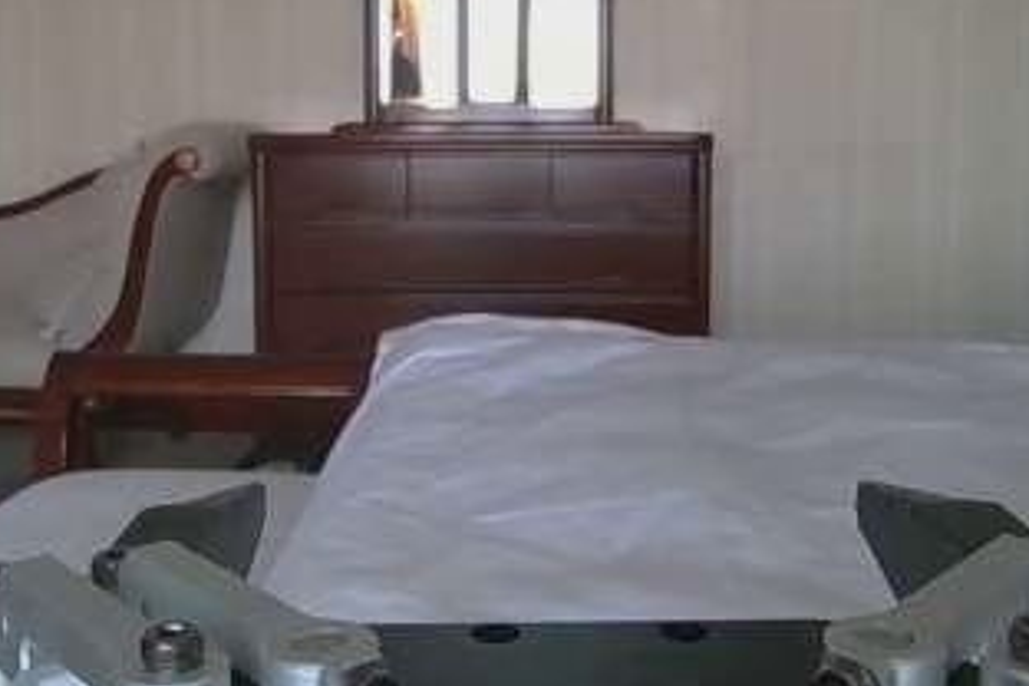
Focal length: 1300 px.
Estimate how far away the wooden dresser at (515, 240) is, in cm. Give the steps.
Physical size ≈ 110.5 cm
Opposite edges: (258, 240), (707, 240)
Size in pixels = 707 - 258 = 449 px
Depth = focal length * physical size / size in pixels = 1300 * 110.5 / 449 = 319.9 cm
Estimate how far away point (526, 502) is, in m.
1.002
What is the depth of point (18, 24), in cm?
367.9
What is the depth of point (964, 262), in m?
3.610
